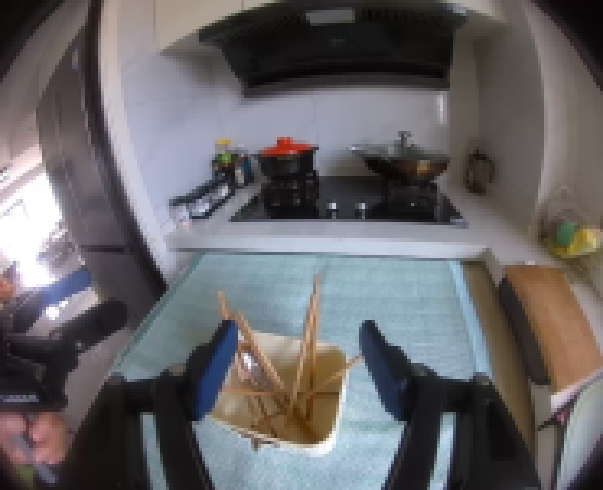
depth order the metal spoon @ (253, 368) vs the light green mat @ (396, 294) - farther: The light green mat
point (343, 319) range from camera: 44.5 cm
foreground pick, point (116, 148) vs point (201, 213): Point (116, 148)
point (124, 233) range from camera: 71.9 cm
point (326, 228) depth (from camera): 62.7 cm
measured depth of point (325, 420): 28.2 cm
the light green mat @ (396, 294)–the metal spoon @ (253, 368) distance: 34.1 cm
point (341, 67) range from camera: 66.1 cm
